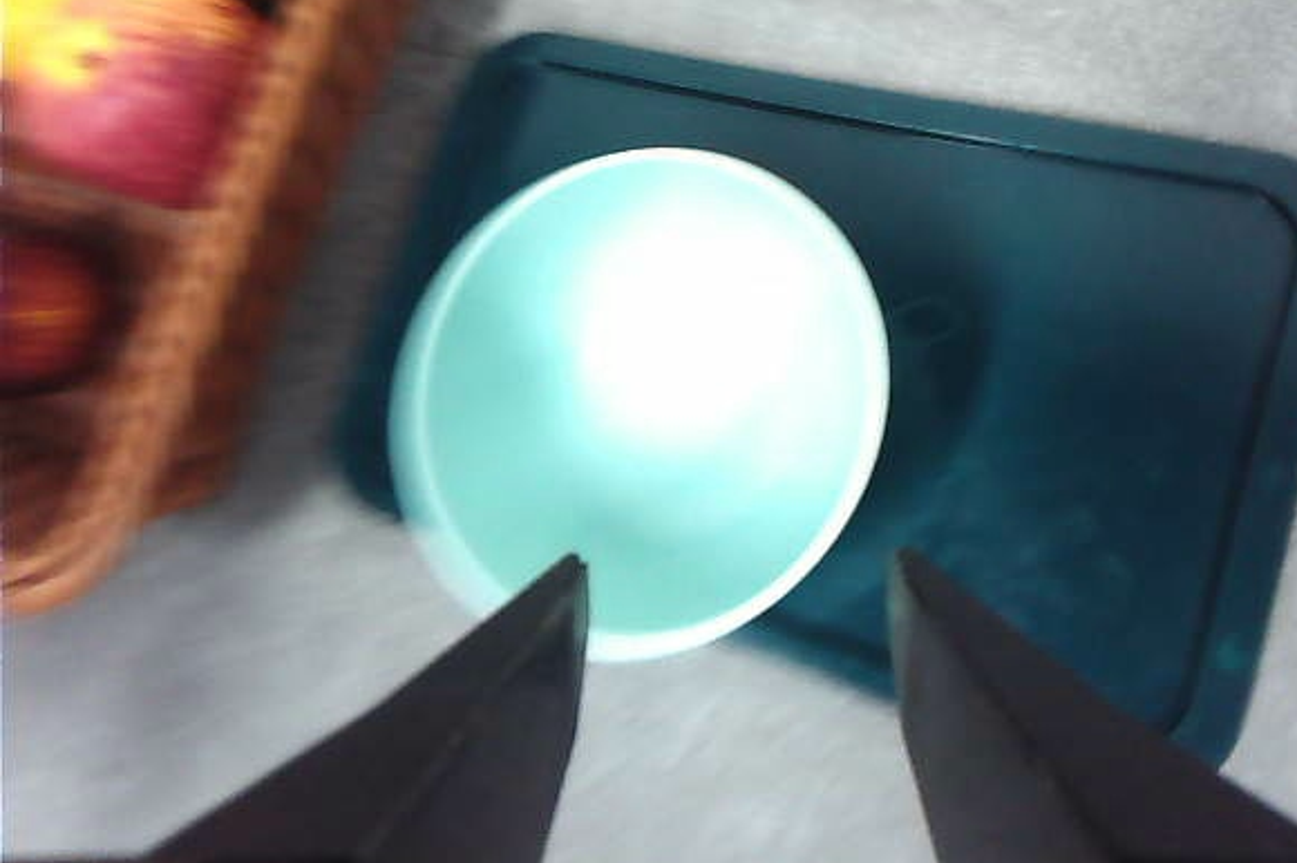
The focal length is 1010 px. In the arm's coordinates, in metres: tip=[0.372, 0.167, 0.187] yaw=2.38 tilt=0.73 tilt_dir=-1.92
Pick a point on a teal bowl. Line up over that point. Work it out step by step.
Teal bowl: at (642, 378)
Spot straight below the gripper: (929, 616)
Error right in the image ~ -0.080 m
Error up in the image ~ 0.067 m
Image right, in the arm's axes = (cos(yaw), sin(yaw)) = (cos(2.38), sin(2.38)) = (-0.724, 0.690)
Image up, in the arm's axes = (-sin(yaw), cos(yaw)) = (-0.690, -0.724)
Move = error right * image right + error up * image up = -0.080 * (-0.724, 0.690) + 0.067 * (-0.690, -0.724) = (0.012, -0.104) m
New position = tip + move = (0.372, 0.167) + (0.012, -0.104) = (0.384, 0.063) m
Distance to move = sqrt(0.012**2 + (-0.104)**2) = 0.105 m
Lined up before the move (within 0.02 m)? 0.105 >= 0.02, so no
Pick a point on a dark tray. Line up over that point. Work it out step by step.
Dark tray: at (1110, 300)
Spot straight below the gripper: (929, 616)
Error right in the image ~ 0.051 m
Error up in the image ~ 0.082 m
Image right, in the arm's axes = (cos(yaw), sin(yaw)) = (cos(2.38), sin(2.38)) = (-0.724, 0.690)
Image up, in the arm's axes = (-sin(yaw), cos(yaw)) = (-0.690, -0.724)
Move = error right * image right + error up * image up = 0.051 * (-0.724, 0.690) + 0.082 * (-0.690, -0.724) = (-0.094, -0.024) m
New position = tip + move = (0.372, 0.167) + (-0.094, -0.024) = (0.278, 0.143) m
Distance to move = sqrt((-0.094)**2 + (-0.024)**2) = 0.097 m
Lined up before the move (within 0.02 m)? 0.097 >= 0.02, so no
